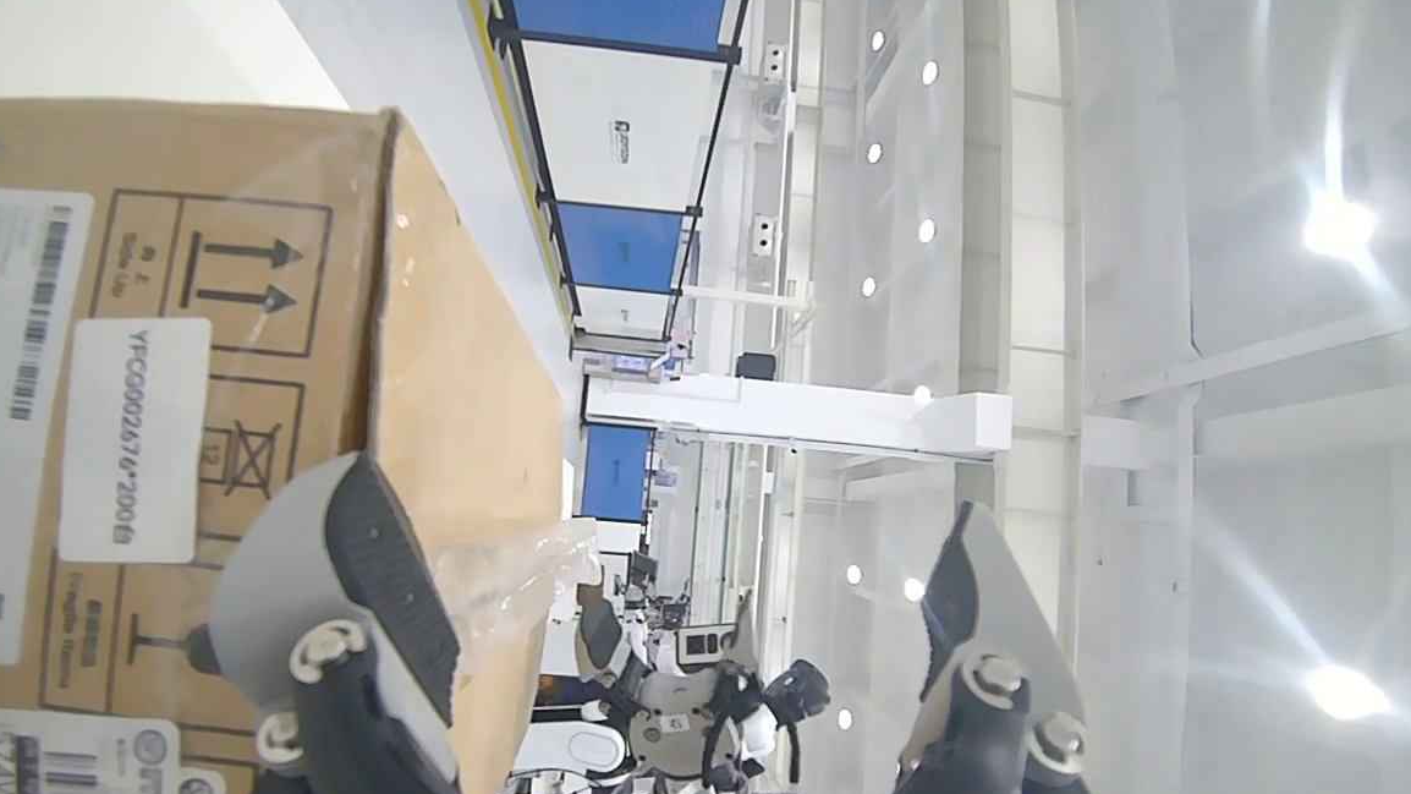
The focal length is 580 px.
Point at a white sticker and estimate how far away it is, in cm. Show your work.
Pixel: (137, 376)
Edge pixels: (125, 562), (143, 319)
Apparent span = √((143 - 125)² + (562 - 319)²) = 244 px
Physical span ≈ 5.0 cm
Distance from the camera = focal length × physical span / apparent span = 580 × 5.0 / 244 = 11.9 cm
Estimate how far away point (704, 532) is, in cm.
719.5
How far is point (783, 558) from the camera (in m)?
7.010
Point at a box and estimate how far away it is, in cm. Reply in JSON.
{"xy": [218, 246], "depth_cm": 11.7}
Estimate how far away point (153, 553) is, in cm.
11.2
